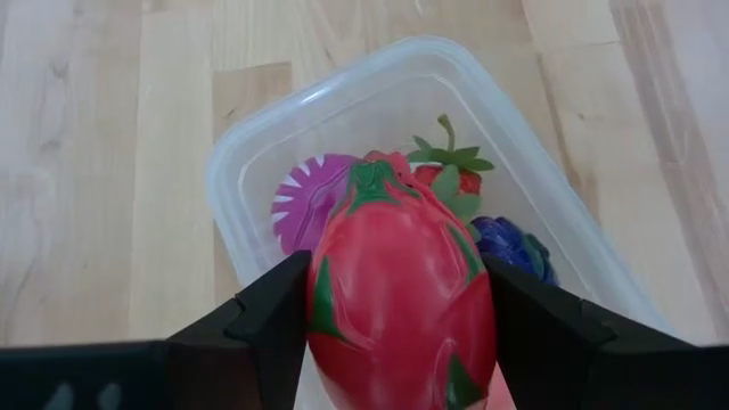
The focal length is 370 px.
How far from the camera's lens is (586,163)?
189 millimetres

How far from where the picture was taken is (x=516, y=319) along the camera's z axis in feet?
0.268

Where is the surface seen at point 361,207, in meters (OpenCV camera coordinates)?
(-0.001, 0.000, 0.086)

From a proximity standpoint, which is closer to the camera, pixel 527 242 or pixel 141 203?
pixel 527 242

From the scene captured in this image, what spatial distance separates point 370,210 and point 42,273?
213 millimetres

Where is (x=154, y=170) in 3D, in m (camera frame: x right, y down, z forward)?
(-0.120, -0.021, 0.207)

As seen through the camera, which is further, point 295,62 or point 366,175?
point 295,62

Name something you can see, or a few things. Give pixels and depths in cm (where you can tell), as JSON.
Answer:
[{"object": "red fruit", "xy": [401, 298], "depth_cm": 7.5}, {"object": "clear container", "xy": [285, 136]}]

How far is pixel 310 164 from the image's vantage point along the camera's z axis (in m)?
0.157

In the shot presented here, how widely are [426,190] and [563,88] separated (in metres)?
0.154

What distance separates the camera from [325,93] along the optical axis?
15.3 centimetres

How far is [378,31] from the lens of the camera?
218 millimetres

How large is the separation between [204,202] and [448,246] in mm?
161

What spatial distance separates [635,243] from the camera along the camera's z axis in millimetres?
178

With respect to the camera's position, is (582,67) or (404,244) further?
(582,67)

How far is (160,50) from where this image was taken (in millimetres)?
226

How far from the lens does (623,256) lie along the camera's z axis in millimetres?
177

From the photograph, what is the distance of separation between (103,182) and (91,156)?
19 mm
